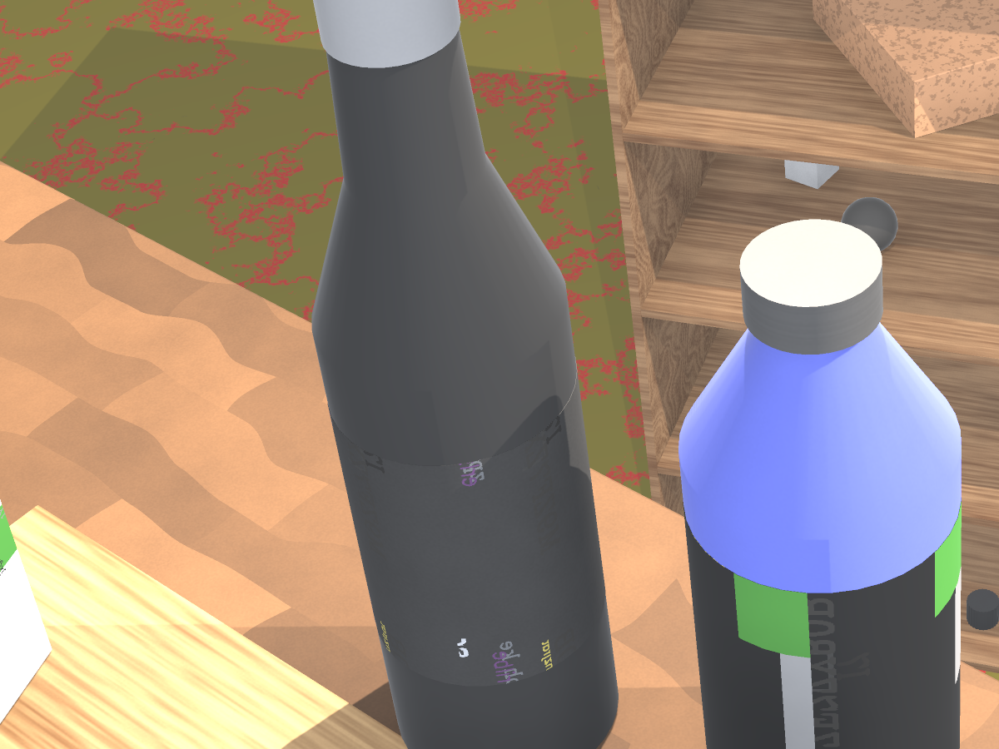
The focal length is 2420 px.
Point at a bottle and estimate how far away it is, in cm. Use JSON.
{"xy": [823, 514], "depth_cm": 52.1}
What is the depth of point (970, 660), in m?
1.81
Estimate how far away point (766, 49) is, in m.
1.66
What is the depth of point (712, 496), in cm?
53.3
